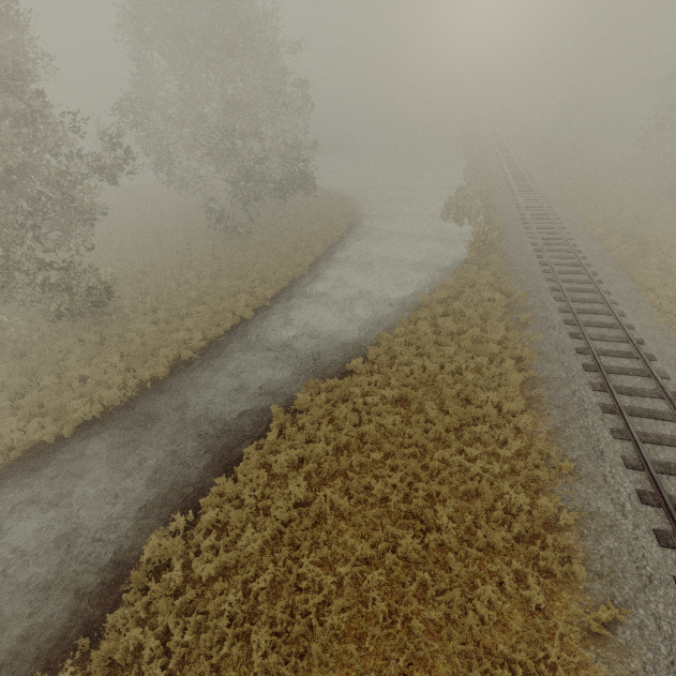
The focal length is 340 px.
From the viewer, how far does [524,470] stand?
9761 millimetres

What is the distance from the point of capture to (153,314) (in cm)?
1964

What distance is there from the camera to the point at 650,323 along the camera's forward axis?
14371 millimetres

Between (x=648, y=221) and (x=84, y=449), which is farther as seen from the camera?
(x=648, y=221)

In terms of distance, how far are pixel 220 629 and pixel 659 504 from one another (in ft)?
34.9

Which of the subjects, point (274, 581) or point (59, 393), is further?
point (59, 393)

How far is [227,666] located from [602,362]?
14.4 meters

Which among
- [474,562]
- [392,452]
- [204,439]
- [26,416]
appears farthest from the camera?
[26,416]

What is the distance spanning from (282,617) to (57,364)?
1486 centimetres

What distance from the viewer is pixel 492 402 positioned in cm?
1229

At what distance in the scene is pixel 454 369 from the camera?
13.3 m

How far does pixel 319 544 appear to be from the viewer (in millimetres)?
8930

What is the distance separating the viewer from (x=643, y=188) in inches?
1175

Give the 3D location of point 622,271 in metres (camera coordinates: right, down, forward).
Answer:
(15.06, -3.52, 18.14)

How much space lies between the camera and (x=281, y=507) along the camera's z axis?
9.83 meters

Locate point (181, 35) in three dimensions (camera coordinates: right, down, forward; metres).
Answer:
(-9.52, -18.40, 20.88)

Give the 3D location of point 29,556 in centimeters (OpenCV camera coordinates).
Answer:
(-850, 602, 943)

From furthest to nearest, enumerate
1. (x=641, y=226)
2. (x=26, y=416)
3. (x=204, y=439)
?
(x=641, y=226) > (x=26, y=416) > (x=204, y=439)

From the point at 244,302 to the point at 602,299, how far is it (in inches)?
689

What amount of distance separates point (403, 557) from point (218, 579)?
463 cm

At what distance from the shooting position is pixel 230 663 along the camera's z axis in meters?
7.19
